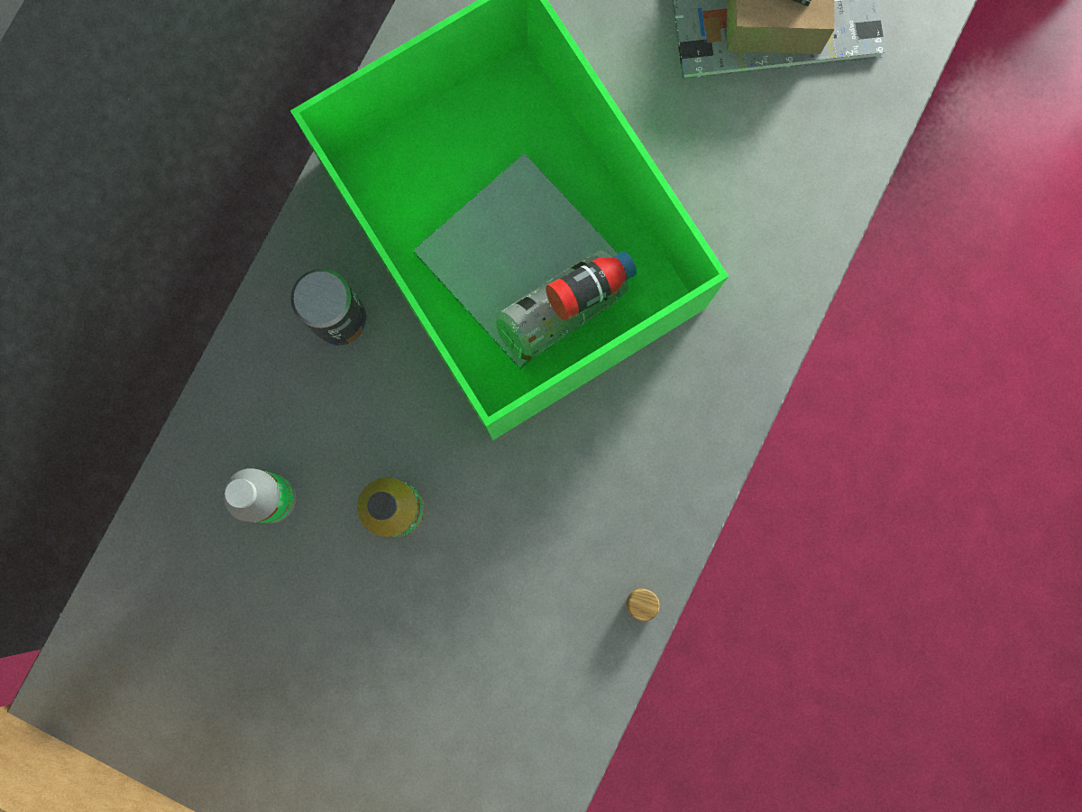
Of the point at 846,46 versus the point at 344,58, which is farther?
the point at 344,58

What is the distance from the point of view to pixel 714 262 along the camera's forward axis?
3.982 feet

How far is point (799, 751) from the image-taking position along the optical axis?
2209 millimetres

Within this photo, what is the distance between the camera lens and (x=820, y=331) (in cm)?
230.5

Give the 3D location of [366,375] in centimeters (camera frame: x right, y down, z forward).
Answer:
(-20.8, -3.6, 137.1)

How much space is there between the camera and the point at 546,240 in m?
1.367

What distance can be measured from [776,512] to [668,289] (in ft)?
3.276

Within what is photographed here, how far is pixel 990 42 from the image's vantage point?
2377mm

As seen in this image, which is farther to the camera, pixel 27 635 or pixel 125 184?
pixel 27 635

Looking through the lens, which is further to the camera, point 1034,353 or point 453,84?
point 1034,353

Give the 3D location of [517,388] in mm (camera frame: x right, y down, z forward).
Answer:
(-28, -21, 1366)

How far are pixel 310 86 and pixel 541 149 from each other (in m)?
0.437

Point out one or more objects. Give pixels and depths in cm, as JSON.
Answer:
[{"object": "bottle", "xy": [590, 284], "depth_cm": 123.9}]

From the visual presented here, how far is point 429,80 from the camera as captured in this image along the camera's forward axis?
1.349 m

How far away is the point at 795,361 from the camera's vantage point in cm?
137.4

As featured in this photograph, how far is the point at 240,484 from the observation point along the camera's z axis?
1209 millimetres

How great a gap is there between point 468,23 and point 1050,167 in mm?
1555

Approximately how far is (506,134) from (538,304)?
258 millimetres
